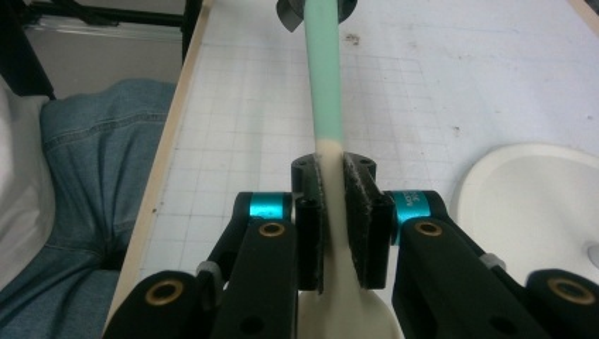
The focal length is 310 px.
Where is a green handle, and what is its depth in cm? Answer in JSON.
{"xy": [324, 85], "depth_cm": 11.4}
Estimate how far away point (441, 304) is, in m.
0.052
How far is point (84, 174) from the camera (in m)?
0.326
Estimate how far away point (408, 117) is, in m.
0.295
